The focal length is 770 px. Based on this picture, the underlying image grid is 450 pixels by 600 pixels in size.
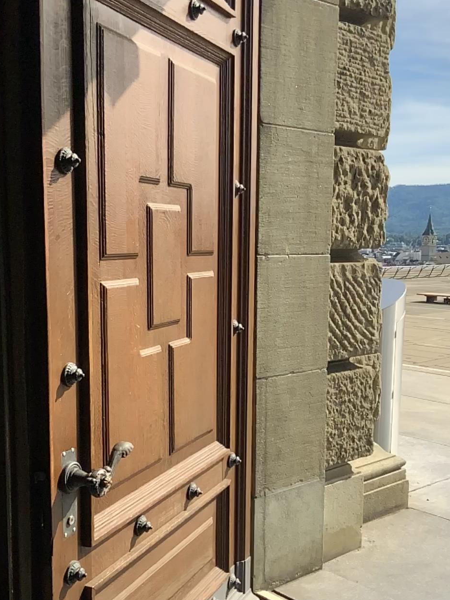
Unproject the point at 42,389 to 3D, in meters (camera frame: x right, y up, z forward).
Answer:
(-0.44, -0.22, 1.85)

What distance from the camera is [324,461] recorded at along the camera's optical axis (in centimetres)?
351

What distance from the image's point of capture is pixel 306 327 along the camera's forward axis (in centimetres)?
334

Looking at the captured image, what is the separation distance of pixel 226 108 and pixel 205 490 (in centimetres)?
140

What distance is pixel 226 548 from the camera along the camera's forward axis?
3035 mm

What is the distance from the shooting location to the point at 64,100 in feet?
6.15

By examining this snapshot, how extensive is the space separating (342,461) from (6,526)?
2.08 metres

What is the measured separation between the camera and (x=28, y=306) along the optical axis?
181 centimetres

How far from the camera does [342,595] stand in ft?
10.5

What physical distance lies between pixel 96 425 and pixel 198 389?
73cm

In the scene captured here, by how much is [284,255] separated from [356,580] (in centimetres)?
148

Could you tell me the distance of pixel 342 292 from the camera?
3509 mm

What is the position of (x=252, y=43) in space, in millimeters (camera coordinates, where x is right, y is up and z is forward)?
(103, 958, 2944)

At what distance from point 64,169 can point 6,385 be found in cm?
54

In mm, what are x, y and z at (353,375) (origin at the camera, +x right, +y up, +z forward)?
(609, -356, 3624)

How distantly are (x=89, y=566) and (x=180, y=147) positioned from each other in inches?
51.1

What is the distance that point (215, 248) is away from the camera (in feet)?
9.18

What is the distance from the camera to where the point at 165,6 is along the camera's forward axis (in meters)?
2.32
